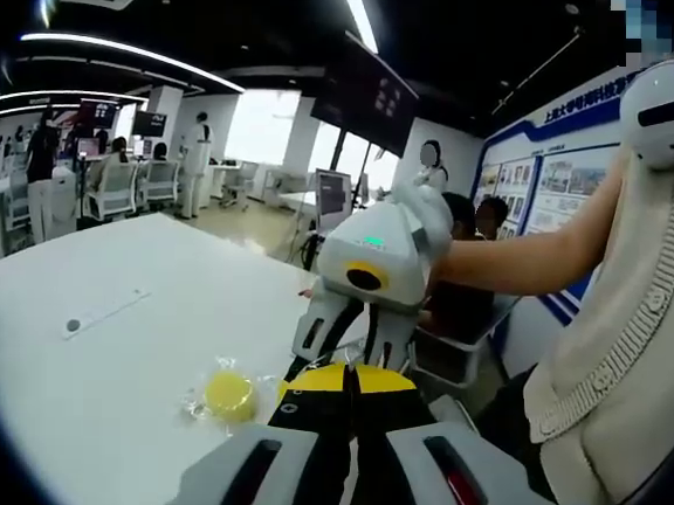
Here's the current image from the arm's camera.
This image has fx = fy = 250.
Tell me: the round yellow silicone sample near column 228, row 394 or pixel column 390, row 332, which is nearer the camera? pixel column 390, row 332
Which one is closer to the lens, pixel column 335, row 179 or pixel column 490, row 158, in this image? pixel column 335, row 179
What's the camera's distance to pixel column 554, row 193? 143.2 centimetres
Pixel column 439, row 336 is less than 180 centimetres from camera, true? yes
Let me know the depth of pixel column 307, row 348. 19.0 centimetres
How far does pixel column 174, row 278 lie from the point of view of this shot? 58.5 centimetres
